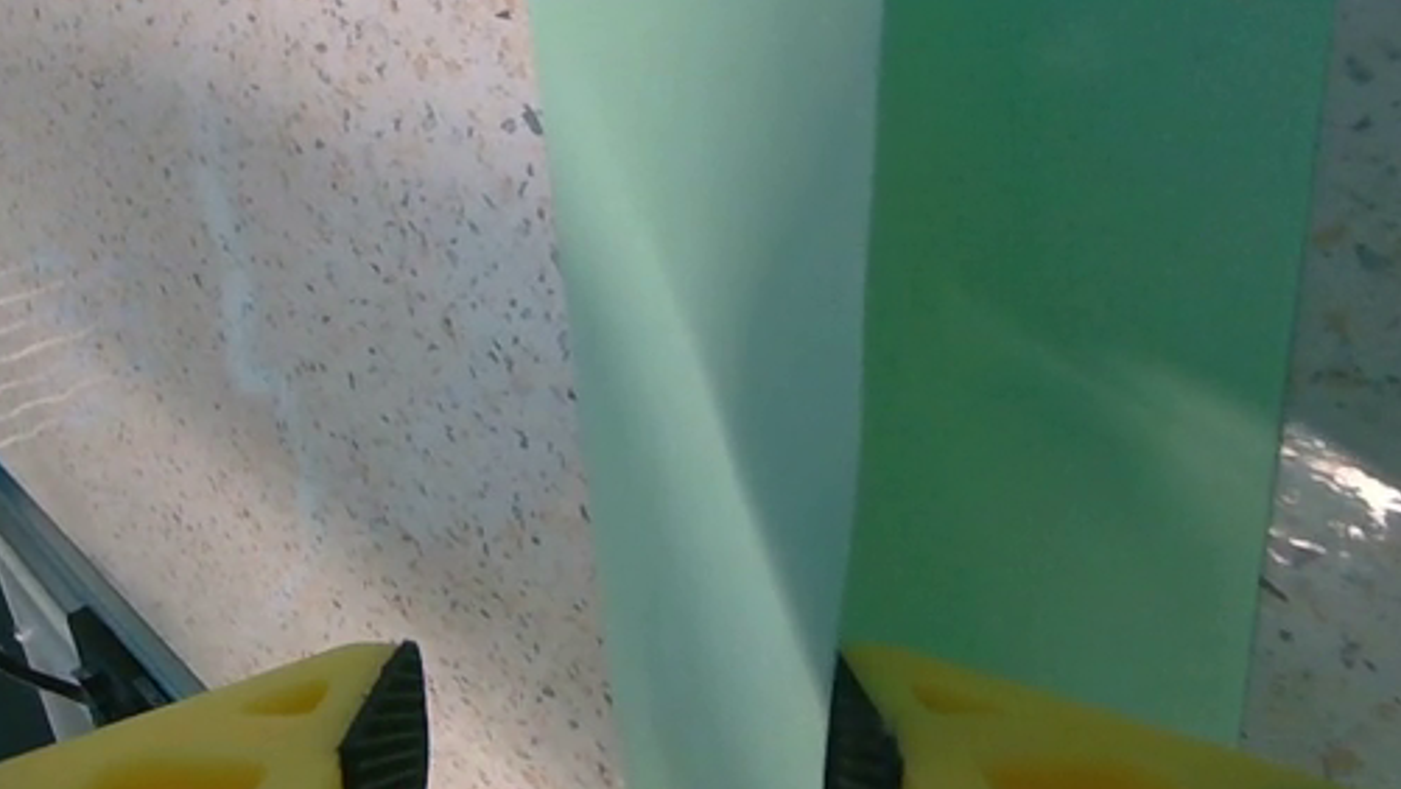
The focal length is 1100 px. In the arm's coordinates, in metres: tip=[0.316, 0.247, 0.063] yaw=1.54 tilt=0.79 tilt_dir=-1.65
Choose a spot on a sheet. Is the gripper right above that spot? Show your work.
Sheet: at (1100, 166)
Where the gripper would land: (951, 442)
Error right in the image: about 0.012 m
Error up in the image: about 0.037 m
Image right, in the arm's axes = (cos(yaw), sin(yaw)) = (cos(1.54), sin(1.54)) = (0.031, 1.000)
Image up, in the arm's axes = (-sin(yaw), cos(yaw)) = (-1.000, 0.031)
Move = error right * image right + error up * image up = 0.012 * (0.031, 1.000) + 0.037 * (-1.000, 0.031) = (-0.037, 0.013) m
Target = tip + move = (0.316, 0.247) + (-0.037, 0.013) = (0.279, 0.260) m
Length of the move = sqrt((-0.037)^2 + 0.013^2) = 0.039 m
Lined up (within 0.02 m)? 0.039 >= 0.02, so no
